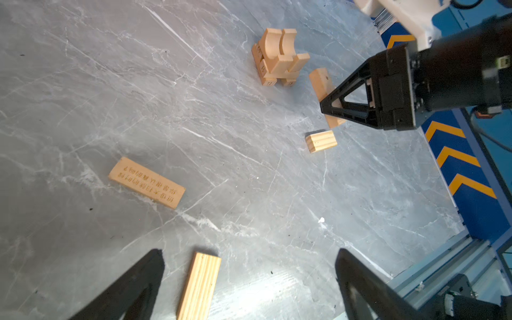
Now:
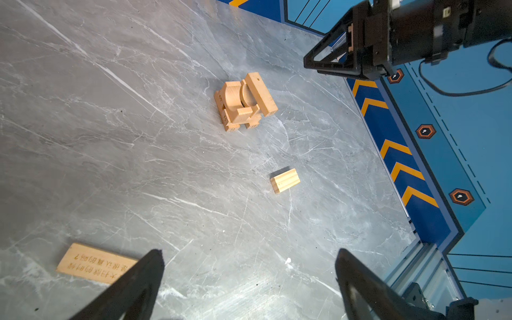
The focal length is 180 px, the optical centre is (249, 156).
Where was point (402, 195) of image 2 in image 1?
[449, 183]
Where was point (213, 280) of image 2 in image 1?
[246, 221]
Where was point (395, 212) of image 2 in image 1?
[441, 197]
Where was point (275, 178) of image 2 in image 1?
[311, 136]
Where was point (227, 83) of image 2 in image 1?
[268, 29]
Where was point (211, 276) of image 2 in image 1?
[244, 217]
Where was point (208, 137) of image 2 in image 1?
[245, 88]
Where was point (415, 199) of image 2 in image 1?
[465, 188]
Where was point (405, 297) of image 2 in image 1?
[450, 286]
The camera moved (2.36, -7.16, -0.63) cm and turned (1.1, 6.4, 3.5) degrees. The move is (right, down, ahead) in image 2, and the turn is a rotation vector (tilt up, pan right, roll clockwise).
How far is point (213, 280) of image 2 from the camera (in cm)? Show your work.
Same point in image 1: (246, 221)
Lens distortion: small, but non-square pixels can throw off triangulation
Depth by eye ≈ 24.7 cm
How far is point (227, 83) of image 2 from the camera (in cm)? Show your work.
Same point in image 1: (268, 29)
Lens distortion: small, but non-square pixels can throw off triangulation
Depth by eye ≈ 29.8 cm
